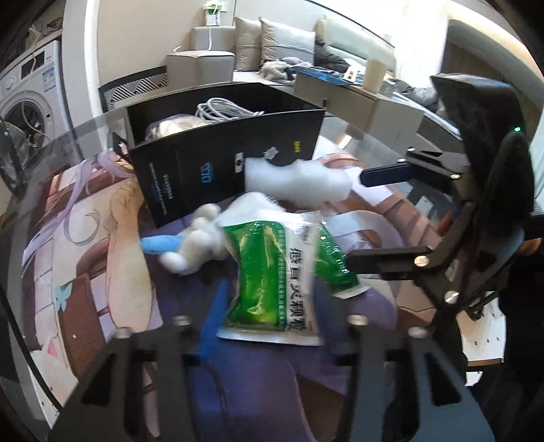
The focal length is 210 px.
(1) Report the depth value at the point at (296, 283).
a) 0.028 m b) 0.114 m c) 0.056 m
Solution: b
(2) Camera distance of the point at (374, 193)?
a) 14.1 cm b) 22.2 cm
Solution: b
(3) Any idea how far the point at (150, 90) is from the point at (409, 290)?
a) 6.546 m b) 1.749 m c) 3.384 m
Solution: b
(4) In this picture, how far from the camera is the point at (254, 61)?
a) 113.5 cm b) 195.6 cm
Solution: a
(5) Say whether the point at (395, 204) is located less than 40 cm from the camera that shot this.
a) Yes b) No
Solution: a
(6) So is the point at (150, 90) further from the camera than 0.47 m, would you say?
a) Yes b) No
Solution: a
